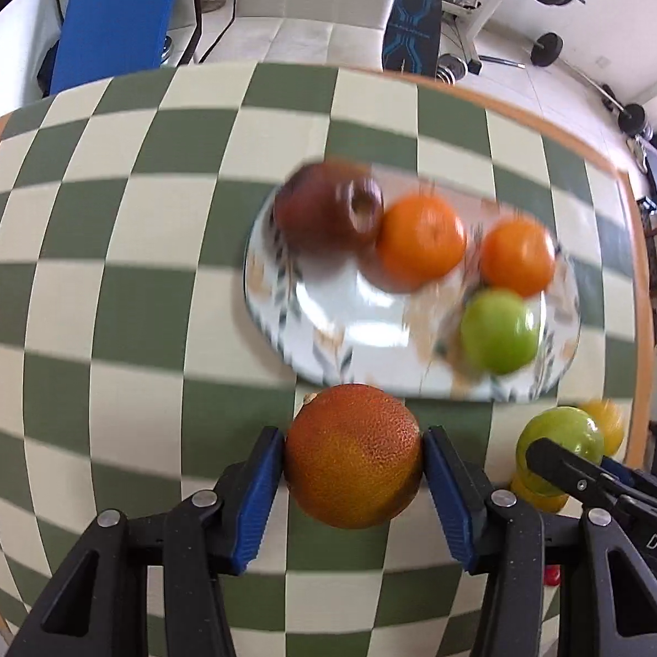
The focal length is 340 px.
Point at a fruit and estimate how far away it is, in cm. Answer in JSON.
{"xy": [353, 446], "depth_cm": 10.2}
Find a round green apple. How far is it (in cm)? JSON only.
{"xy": [567, 426], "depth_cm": 16.1}
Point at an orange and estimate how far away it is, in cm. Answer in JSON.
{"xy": [518, 247], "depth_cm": 21.6}
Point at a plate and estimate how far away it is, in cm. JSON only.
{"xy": [337, 329], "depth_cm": 23.3}
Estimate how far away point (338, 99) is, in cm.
25.3
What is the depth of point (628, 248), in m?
0.33
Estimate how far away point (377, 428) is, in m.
0.10
